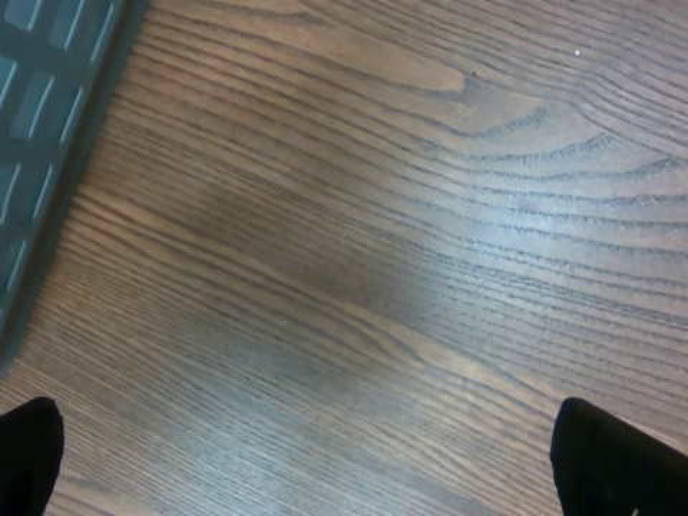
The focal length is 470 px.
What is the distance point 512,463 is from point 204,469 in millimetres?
166

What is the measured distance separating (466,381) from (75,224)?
0.224 metres

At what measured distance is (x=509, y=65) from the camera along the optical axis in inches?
8.85

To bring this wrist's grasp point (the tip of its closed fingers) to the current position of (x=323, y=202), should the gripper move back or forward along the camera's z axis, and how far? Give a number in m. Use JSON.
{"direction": "forward", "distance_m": 0.141}

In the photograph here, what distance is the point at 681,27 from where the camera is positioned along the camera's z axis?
0.221m

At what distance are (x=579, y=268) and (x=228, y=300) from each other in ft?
0.576

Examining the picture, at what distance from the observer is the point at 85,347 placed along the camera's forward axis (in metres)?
0.250

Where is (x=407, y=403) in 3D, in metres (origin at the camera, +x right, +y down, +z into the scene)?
(0.033, 0.076, 0.246)

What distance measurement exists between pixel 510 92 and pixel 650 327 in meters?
0.131

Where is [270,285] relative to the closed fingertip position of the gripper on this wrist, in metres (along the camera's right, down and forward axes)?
(-0.029, -0.019, 0.147)

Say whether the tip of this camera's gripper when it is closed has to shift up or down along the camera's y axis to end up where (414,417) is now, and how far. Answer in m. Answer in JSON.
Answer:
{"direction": "down", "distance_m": 0.049}

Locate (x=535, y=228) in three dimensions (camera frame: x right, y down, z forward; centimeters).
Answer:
(9.1, -1.4, 23.3)

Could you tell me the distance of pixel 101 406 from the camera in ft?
0.834

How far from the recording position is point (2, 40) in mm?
140

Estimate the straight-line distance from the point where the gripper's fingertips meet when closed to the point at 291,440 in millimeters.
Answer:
171

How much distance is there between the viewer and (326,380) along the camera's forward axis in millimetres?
246

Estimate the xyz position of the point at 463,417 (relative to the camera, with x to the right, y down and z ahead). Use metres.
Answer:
(0.061, 0.082, 0.246)

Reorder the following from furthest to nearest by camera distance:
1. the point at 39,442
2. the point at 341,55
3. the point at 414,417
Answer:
the point at 414,417 → the point at 341,55 → the point at 39,442

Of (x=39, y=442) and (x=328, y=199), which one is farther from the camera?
(x=328, y=199)

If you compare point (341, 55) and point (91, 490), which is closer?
point (341, 55)

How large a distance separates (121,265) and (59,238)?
3.9 cm

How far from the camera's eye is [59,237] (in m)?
0.243

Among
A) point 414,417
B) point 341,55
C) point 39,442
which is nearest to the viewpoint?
point 39,442

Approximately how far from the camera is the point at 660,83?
22.4cm

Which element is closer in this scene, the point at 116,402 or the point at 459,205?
the point at 459,205

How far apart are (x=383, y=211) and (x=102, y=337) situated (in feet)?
0.556

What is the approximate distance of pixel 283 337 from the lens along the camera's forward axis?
0.802 ft
